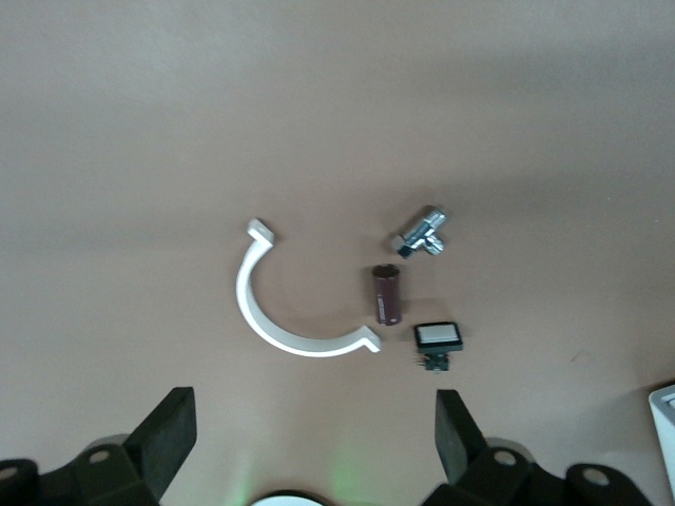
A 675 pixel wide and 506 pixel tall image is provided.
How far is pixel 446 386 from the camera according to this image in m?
0.515

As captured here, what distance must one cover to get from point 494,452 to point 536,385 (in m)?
0.465

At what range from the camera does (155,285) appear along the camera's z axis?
0.456m

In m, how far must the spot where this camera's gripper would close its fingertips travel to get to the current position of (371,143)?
0.279

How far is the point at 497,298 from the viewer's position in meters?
0.456

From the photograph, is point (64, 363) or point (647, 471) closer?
point (64, 363)

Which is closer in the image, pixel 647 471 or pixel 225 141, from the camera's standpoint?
pixel 225 141

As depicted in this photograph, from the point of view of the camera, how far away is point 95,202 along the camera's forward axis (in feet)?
1.357

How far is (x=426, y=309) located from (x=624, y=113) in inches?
10.48

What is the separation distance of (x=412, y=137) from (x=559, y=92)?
0.133 metres

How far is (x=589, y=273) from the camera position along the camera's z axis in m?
0.440

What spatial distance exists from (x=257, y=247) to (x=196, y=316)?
12.9 cm

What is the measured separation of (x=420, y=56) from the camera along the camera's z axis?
0.348m

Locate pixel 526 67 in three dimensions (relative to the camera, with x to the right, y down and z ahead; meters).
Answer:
(0.161, -0.164, 0.351)

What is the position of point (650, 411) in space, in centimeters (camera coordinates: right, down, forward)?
(40.3, 20.1, 52.8)

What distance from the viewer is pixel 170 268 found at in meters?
0.446

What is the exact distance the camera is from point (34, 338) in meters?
0.495

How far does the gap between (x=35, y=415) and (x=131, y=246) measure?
0.324 meters

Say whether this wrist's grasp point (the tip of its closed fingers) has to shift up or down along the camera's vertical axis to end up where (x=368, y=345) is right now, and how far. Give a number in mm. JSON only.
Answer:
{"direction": "down", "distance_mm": 37}

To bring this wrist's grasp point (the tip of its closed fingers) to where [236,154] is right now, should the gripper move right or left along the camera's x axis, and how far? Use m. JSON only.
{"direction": "left", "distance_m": 0.089}

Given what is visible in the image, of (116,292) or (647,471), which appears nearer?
(116,292)

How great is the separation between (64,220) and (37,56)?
0.510ft

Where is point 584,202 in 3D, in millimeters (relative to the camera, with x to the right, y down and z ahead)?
(243, -55, 404)

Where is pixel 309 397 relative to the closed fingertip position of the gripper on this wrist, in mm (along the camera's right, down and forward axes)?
(-30, 119, 364)

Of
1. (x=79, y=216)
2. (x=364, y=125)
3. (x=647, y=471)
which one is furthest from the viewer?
(x=647, y=471)

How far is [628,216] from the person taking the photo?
41.0cm

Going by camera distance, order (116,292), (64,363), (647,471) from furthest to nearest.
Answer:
1. (647,471)
2. (64,363)
3. (116,292)
